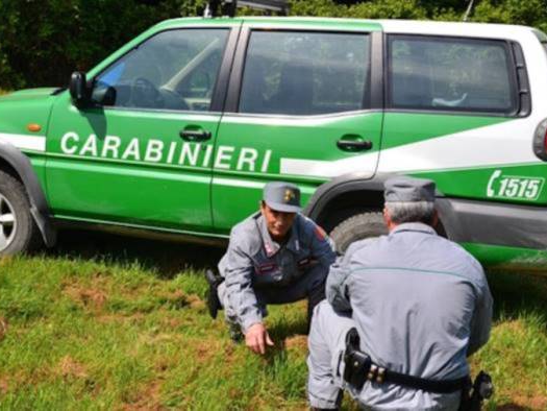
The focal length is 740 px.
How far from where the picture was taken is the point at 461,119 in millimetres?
4308

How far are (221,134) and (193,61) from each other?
0.57 m

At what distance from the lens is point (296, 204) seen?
12.5ft

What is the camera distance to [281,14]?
6.02m

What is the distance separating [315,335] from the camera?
11.1 feet

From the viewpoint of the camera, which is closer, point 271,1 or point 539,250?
point 539,250

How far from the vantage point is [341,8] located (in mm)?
14892

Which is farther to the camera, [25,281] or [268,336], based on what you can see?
[25,281]

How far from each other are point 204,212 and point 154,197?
0.34 meters

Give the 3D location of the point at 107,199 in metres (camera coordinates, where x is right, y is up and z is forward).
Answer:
(-1.08, 0.04, 4.87)

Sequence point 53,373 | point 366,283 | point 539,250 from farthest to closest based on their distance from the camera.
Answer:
1. point 539,250
2. point 53,373
3. point 366,283

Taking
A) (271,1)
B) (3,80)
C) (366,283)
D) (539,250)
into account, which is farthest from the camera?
(3,80)

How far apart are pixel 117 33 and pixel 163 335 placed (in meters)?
11.0

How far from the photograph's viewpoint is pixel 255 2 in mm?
5546

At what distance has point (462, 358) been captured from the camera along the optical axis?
2817 mm

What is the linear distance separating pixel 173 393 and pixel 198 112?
1.91 metres

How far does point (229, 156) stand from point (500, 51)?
1.73 metres

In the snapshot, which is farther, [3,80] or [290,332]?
[3,80]

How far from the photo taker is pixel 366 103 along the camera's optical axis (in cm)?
447

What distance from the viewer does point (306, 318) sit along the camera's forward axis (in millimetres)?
4454

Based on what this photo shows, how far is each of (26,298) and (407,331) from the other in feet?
8.36

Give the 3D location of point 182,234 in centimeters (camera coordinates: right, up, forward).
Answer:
(-59, -19, 488)

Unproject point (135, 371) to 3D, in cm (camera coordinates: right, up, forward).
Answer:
(-67, -81, 364)
